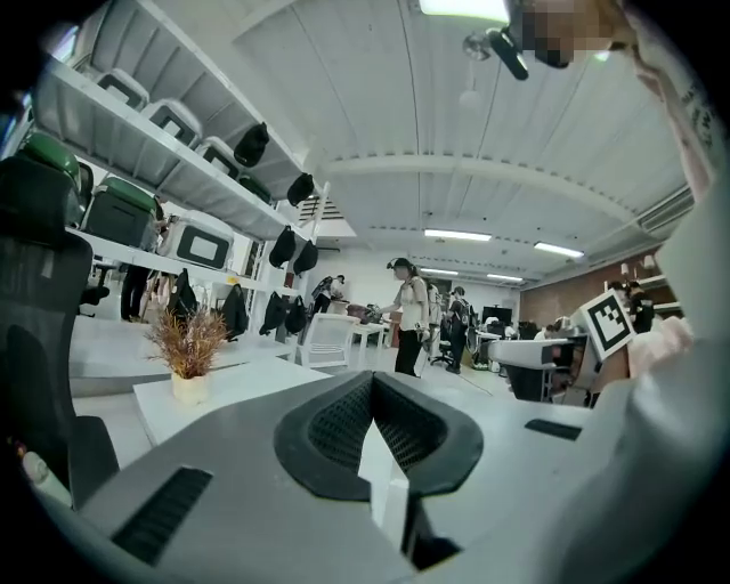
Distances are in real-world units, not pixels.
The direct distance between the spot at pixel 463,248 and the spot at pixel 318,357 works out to 4.1m.
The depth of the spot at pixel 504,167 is 1.4m.
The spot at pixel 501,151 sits 1.3m from the camera.
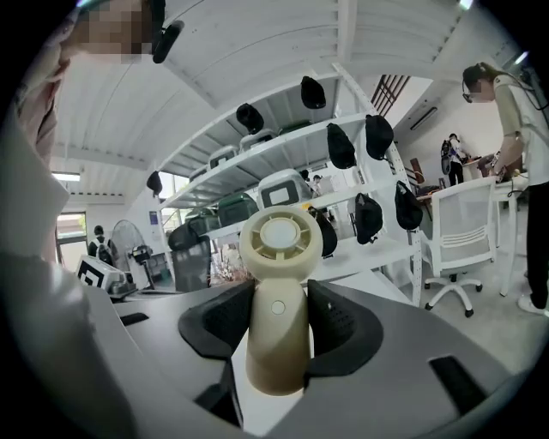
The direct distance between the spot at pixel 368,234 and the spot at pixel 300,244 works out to 0.6m.
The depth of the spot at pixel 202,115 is 1.4m.
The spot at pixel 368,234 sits 0.5m from the camera.
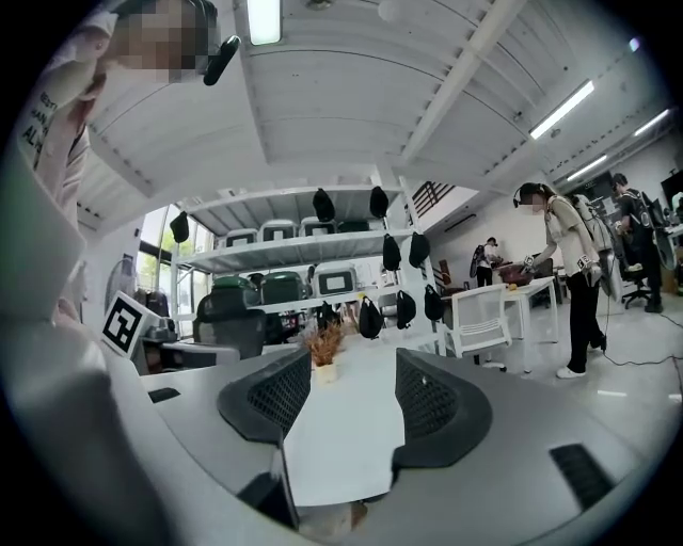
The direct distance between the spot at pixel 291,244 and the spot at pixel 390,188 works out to 0.9m.
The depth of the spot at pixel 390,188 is 1.3m.
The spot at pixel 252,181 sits 1.7m from the camera.
